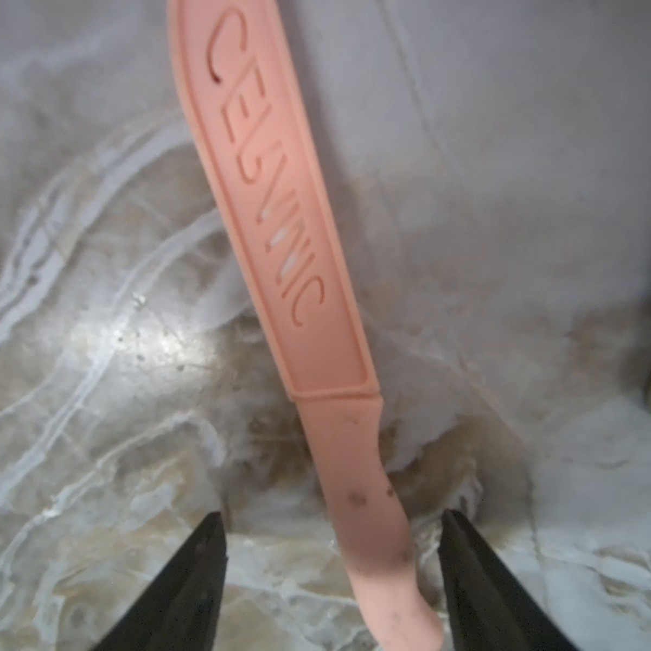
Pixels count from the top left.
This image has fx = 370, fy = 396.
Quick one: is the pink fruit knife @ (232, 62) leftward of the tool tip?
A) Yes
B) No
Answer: A) Yes
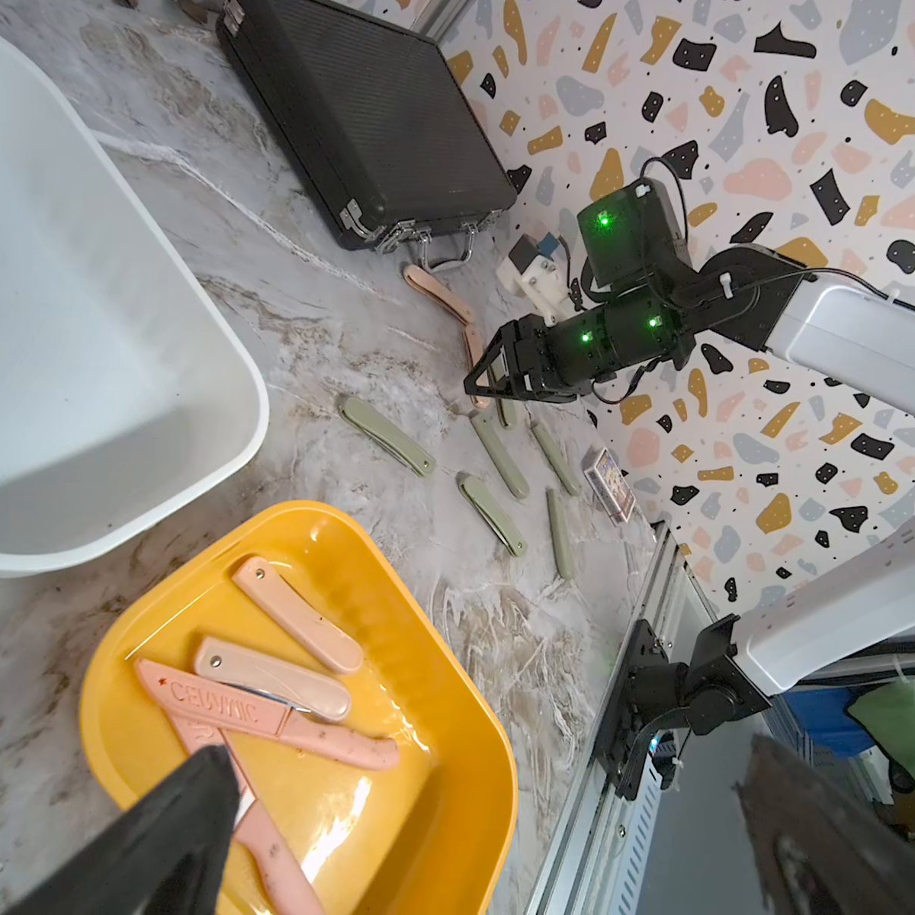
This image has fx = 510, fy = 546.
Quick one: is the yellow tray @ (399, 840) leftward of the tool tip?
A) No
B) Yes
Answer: B) Yes
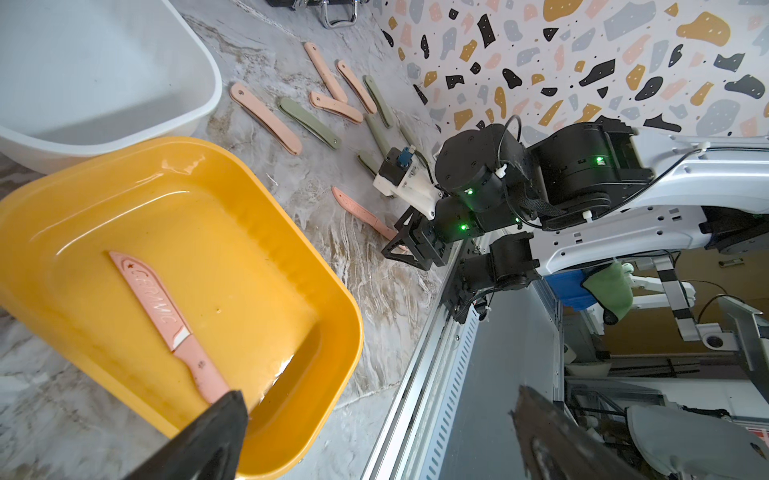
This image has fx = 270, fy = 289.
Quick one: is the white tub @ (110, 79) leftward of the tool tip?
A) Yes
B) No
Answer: A) Yes
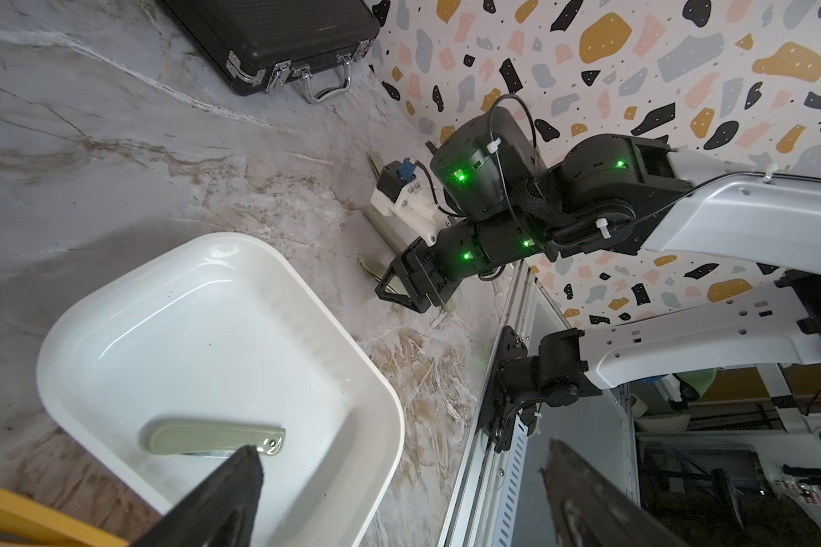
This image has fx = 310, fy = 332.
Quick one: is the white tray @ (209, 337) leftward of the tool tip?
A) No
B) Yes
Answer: B) Yes
